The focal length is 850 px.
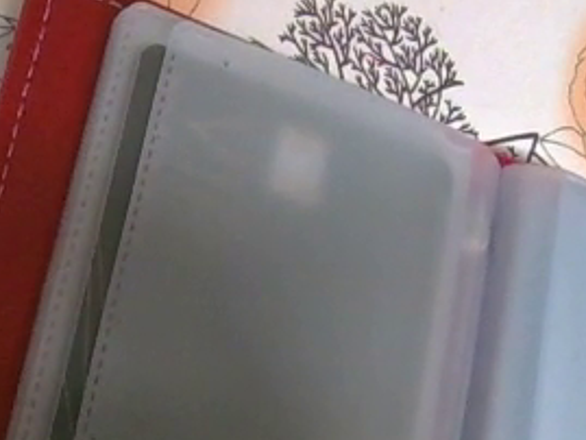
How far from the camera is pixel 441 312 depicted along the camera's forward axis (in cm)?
13.8

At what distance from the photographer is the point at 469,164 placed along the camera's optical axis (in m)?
0.145

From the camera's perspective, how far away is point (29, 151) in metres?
0.115

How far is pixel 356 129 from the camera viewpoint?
13.4cm

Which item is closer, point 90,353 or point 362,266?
point 90,353

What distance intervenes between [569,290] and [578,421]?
0.86 inches

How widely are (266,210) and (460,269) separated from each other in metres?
0.036

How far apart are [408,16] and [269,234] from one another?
55 mm

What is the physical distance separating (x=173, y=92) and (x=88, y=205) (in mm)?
20

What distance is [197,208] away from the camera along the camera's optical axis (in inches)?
4.70

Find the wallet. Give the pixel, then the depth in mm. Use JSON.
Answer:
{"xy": [332, 419], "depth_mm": 124}

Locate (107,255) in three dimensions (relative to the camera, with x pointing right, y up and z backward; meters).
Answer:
(-0.025, -0.005, -0.113)

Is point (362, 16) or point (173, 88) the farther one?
point (362, 16)

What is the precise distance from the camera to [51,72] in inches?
4.61

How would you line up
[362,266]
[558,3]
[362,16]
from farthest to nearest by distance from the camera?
[558,3] → [362,16] → [362,266]

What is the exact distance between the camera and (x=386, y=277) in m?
0.133

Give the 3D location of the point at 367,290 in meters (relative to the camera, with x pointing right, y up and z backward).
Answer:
(0.011, -0.011, -0.131)

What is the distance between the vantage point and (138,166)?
117 mm
